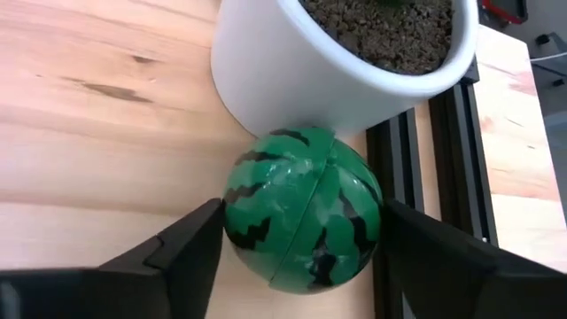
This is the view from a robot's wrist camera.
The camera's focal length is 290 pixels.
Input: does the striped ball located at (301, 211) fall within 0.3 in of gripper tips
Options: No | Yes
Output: No
